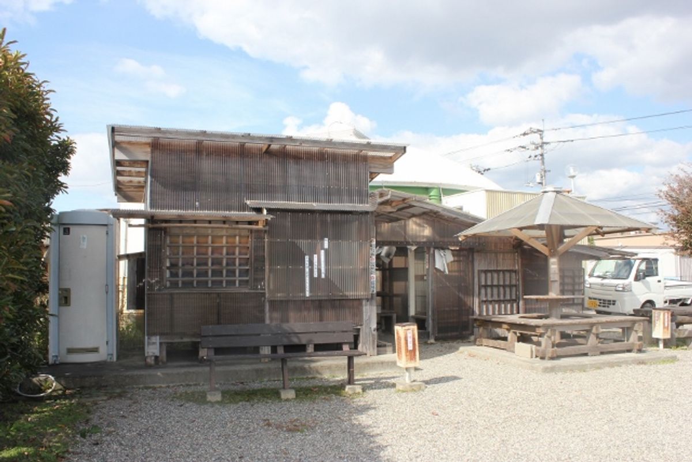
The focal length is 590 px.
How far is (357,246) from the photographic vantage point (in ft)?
33.1

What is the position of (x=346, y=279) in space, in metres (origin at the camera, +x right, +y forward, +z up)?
(0.01, 10.01, -0.82)

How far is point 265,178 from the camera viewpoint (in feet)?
32.1

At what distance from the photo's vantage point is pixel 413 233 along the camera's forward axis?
1288 centimetres

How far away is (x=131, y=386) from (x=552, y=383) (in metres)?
6.03

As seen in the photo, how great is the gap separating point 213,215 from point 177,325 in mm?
1844

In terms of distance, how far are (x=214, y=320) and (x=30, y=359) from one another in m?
2.80

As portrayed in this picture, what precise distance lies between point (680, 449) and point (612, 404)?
1842 mm

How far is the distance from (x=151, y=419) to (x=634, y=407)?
18.7 feet

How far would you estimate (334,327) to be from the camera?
27.0 feet

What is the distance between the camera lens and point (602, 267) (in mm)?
19312

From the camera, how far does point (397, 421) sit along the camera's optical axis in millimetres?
6469

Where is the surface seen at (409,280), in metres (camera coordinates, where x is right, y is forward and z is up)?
(1.55, 14.50, -1.22)

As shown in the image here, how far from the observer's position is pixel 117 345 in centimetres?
952

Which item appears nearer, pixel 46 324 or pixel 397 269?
pixel 46 324

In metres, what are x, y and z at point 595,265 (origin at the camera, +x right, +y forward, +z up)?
(8.17, 19.30, -1.13)

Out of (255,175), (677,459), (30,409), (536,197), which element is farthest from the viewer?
(536,197)

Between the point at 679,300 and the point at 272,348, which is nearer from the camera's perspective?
the point at 272,348

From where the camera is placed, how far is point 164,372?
27.8 feet

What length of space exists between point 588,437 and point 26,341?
628 centimetres

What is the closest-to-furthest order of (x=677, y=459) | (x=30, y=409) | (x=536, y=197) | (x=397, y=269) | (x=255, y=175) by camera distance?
(x=677, y=459), (x=30, y=409), (x=255, y=175), (x=536, y=197), (x=397, y=269)

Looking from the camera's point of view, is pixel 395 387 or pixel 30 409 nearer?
pixel 30 409

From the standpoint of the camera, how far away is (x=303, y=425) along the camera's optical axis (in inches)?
250
